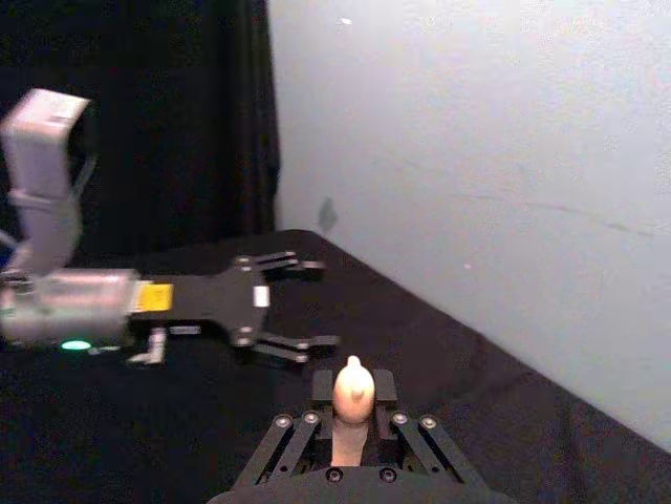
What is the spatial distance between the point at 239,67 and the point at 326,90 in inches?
9.45

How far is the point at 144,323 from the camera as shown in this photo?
289mm

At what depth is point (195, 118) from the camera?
2.774ft

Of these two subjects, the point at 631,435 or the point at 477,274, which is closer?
the point at 631,435

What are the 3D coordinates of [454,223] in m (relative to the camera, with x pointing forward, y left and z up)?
(0.517, -0.152, 0.037)

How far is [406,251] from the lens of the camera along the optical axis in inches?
23.97

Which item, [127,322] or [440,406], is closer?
[127,322]

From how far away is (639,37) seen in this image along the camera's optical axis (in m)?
0.319

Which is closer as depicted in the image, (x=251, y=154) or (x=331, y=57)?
(x=331, y=57)

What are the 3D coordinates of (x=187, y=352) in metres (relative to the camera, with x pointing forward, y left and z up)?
(0.466, 0.165, -0.113)

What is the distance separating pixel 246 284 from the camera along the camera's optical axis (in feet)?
1.060

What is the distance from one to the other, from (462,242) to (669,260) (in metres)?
0.214

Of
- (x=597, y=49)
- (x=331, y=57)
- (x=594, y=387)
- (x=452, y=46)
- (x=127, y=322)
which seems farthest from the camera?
(x=331, y=57)

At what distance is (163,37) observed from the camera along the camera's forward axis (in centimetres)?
76.5

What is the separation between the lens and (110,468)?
0.321 metres

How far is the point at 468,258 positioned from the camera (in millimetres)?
509

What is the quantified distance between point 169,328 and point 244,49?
698 millimetres

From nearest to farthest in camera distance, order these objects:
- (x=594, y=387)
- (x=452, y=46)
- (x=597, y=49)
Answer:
(x=597, y=49) < (x=594, y=387) < (x=452, y=46)

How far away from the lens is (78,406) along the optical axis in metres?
0.379

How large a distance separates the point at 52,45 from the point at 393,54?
569 millimetres

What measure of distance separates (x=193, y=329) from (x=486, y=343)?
34.5 centimetres

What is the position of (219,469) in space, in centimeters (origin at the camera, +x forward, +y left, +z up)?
(32.5, 9.0, -17.2)

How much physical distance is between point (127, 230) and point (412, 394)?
0.688 m
